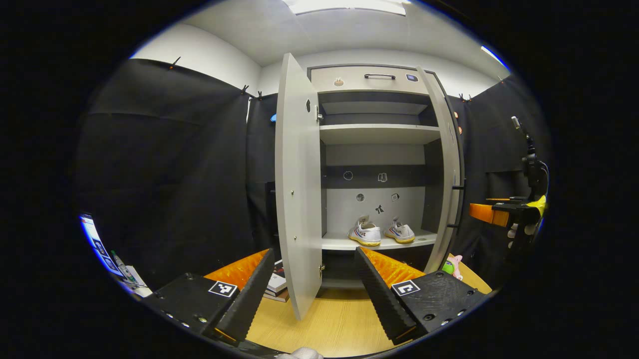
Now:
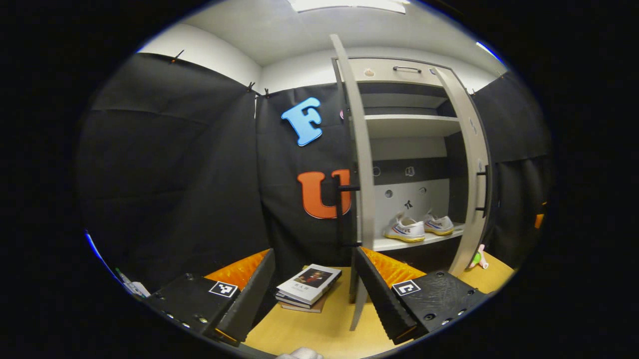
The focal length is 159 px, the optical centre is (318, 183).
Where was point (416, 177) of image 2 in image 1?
[389, 183]
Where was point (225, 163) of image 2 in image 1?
[216, 161]
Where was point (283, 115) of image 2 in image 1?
[273, 118]
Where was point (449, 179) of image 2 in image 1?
[425, 187]
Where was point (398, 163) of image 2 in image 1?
[371, 169]
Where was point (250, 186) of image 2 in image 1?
[238, 183]
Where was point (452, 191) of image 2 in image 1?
[427, 199]
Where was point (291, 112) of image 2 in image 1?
[279, 116]
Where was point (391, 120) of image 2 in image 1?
[354, 130]
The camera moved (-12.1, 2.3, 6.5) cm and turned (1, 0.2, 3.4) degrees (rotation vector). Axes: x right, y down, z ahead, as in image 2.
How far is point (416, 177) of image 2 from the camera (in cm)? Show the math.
Same point in image 1: (389, 183)
Lens distortion: too large to triangulate
Estimated depth: about 63.6 cm
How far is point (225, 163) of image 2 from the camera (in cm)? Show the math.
Same point in image 1: (216, 161)
Lens distortion: too large to triangulate
Estimated depth: about 75.1 cm
